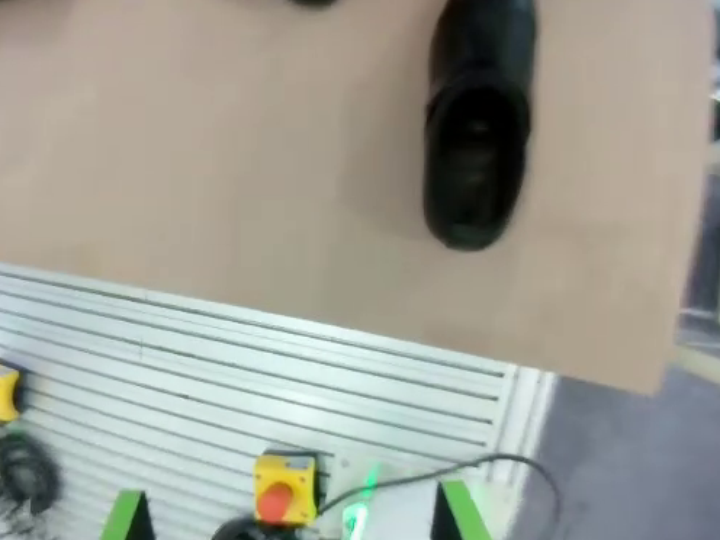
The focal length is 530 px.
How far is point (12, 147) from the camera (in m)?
0.539
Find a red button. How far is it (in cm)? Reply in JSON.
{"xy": [273, 504], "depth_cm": 59.7}
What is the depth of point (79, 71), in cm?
49.3
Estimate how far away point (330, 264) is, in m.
0.476
